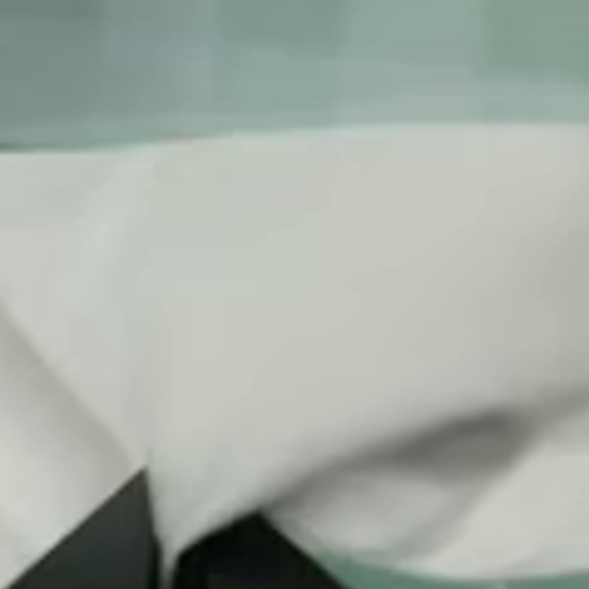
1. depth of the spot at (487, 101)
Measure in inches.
13.5 in.
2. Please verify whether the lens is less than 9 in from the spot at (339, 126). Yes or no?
No.
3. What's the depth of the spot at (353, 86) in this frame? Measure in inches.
13.8 in.
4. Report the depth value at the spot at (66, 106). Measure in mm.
369 mm.
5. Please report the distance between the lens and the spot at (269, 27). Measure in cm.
35.1 cm.
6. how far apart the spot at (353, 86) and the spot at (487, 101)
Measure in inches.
1.6 in.
